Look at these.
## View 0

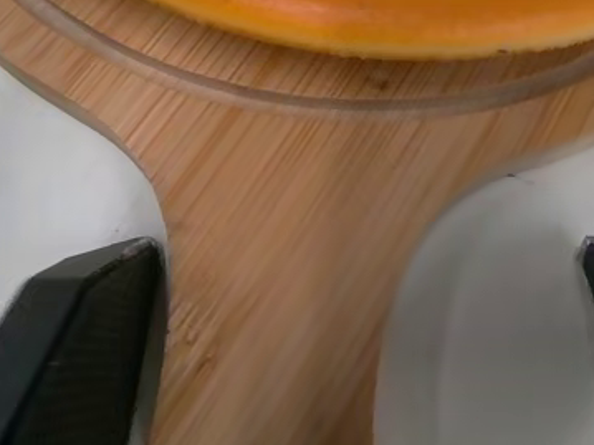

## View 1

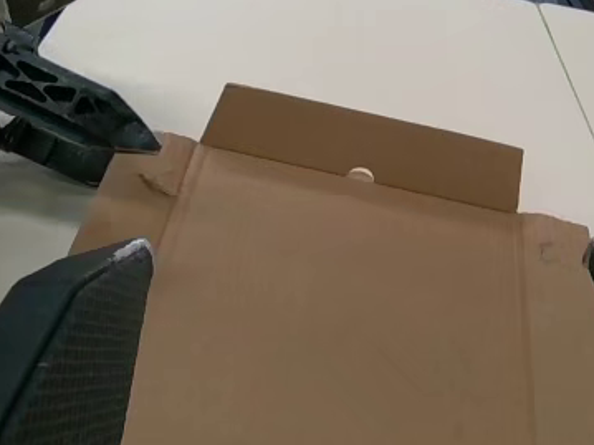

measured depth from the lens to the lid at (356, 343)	11.8 inches
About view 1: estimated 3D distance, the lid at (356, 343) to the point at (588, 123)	11.9 inches
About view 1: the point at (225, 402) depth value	10.6 inches
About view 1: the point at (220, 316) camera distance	11.7 inches
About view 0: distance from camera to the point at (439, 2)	3.5 inches
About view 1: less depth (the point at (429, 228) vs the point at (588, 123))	the point at (429, 228)
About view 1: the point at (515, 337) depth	12.5 inches
